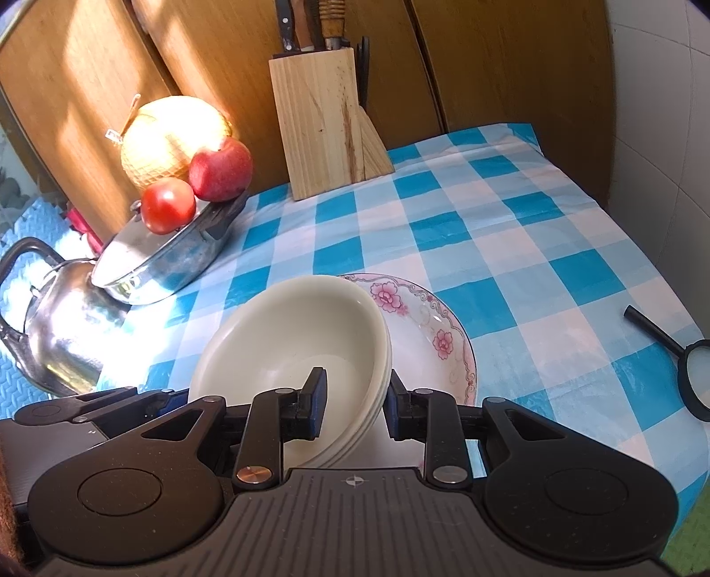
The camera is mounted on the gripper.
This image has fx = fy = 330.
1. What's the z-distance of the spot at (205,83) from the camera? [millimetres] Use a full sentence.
The spot at (205,83) sits 399 millimetres from the camera.
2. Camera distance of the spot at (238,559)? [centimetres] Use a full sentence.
From the lens, the spot at (238,559) is about 3.5 centimetres away.
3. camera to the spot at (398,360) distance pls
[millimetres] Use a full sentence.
The camera is separated from the spot at (398,360) by 209 millimetres.
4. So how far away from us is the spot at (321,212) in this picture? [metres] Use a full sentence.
Measured from the camera, the spot at (321,212) is 0.440 metres away.
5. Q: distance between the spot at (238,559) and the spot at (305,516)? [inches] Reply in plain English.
Straight-line distance, the spot at (238,559) to the spot at (305,516): 0.5 inches.
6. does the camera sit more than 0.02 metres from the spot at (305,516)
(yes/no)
yes
